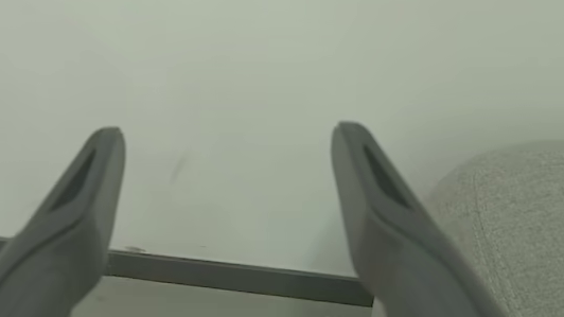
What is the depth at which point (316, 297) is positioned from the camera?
2.107 feet

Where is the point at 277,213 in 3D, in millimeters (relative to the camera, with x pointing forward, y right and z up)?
(571, -5, -58)

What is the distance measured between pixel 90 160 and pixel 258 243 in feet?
1.700

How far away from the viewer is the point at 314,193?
0.549 meters

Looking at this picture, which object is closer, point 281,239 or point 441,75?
point 441,75

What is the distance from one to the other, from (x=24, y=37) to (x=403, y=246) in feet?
1.566

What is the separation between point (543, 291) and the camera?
262mm

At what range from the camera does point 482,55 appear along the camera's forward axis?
440 mm

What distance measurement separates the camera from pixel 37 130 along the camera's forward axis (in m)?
0.528

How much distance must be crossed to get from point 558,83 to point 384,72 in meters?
0.134

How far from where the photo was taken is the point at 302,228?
0.580m

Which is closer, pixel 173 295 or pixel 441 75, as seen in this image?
pixel 441 75

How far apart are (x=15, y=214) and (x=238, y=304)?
0.295 meters

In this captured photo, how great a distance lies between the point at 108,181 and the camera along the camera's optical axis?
9.0cm

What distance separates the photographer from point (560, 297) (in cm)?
25.7

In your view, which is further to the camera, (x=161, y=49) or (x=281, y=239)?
(x=281, y=239)

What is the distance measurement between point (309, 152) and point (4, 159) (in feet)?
1.121

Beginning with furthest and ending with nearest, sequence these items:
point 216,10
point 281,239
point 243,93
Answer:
point 281,239, point 243,93, point 216,10

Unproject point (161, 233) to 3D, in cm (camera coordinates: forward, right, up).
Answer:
(60.8, -14.0, -8.8)

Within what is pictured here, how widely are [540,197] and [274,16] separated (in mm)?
235

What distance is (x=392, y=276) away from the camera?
8.1cm

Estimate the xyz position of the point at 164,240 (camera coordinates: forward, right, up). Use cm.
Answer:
(61.4, -13.7, -9.6)

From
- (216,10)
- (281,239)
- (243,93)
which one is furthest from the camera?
(281,239)
